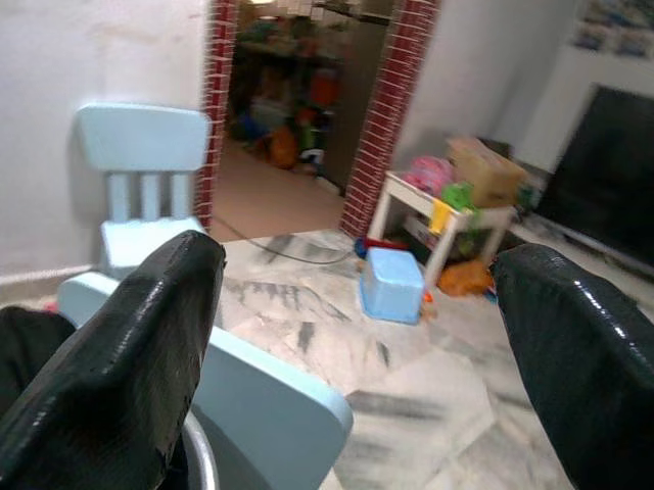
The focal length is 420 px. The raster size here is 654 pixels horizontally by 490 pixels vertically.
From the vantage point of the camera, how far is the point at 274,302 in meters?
1.395

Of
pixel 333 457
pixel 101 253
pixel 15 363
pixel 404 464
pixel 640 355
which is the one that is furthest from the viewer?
pixel 101 253

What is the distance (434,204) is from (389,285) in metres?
0.405

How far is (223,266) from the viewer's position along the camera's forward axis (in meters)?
0.097

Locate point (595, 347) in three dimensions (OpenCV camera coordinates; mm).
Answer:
(44, 16, 66)

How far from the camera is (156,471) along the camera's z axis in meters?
0.071

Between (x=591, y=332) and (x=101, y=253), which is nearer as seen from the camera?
(x=591, y=332)

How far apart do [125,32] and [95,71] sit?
12.7 cm

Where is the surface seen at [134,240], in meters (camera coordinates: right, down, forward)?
(-0.514, -0.013, 1.115)

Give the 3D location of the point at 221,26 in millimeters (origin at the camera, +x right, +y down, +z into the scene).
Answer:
(-293, -622, 1164)

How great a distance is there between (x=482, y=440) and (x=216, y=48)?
4.304ft

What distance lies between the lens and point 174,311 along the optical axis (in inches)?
2.72

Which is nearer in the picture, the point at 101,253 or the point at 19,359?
the point at 19,359

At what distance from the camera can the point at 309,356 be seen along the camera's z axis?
121.6 centimetres

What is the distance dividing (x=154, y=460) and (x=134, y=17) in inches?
49.20

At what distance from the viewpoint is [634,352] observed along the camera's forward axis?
0.199ft

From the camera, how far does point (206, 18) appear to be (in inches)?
45.18

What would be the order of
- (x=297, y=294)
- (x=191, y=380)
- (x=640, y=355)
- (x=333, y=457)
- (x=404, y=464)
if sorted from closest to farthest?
(x=640, y=355) < (x=191, y=380) < (x=333, y=457) < (x=404, y=464) < (x=297, y=294)

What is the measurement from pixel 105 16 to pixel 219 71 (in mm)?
309

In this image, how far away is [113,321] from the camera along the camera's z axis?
6.2cm

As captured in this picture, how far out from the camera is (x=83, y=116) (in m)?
1.054

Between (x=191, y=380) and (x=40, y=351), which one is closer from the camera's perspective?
(x=191, y=380)
